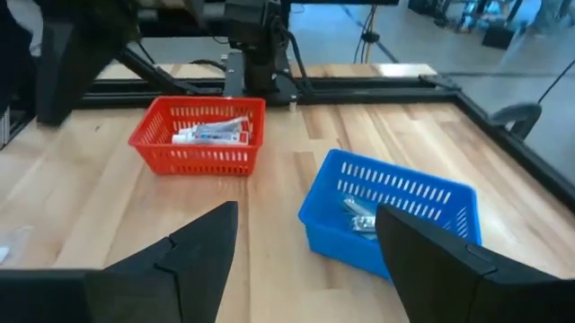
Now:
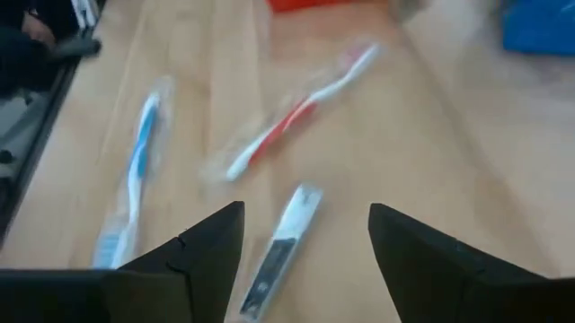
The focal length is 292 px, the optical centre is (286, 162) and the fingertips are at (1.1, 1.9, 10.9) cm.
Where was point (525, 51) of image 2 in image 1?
[322, 254]
